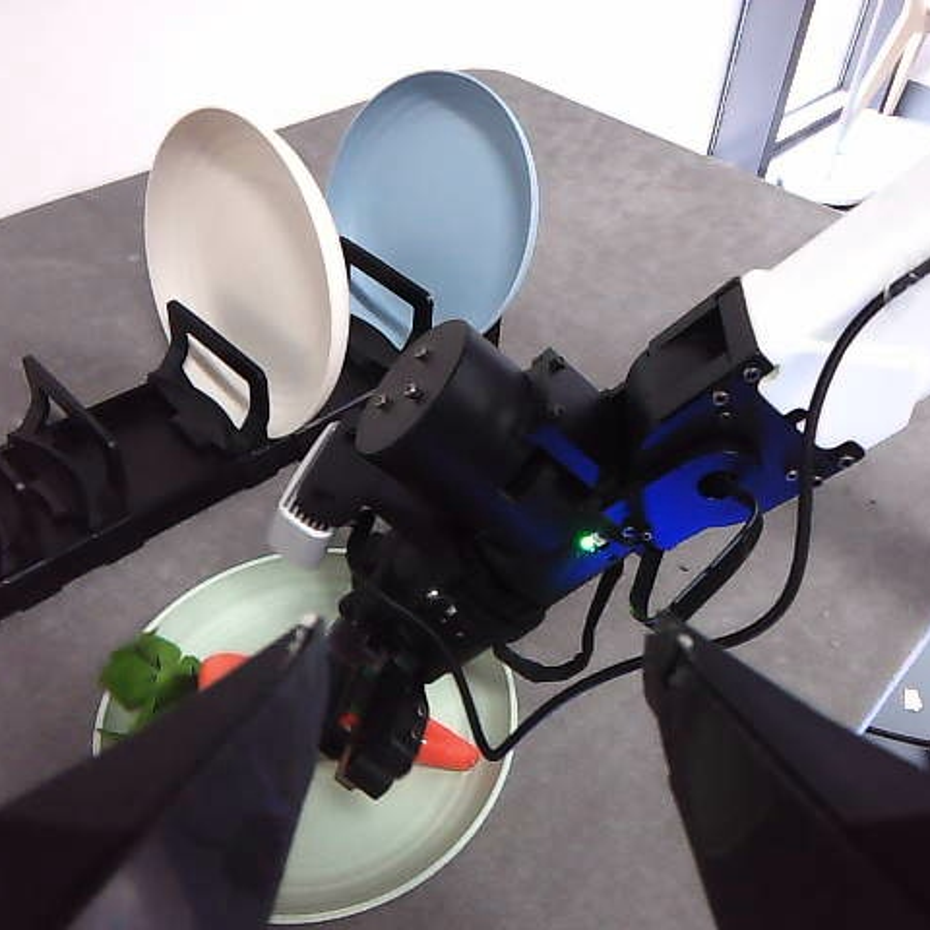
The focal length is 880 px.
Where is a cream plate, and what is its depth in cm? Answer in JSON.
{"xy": [233, 262], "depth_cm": 58.2}
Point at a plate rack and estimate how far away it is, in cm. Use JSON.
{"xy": [70, 475], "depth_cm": 53.6}
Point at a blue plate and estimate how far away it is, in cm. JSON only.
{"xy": [446, 185], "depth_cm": 65.5}
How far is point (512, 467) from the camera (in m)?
0.32
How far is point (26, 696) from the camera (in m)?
0.46
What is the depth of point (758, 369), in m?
0.30
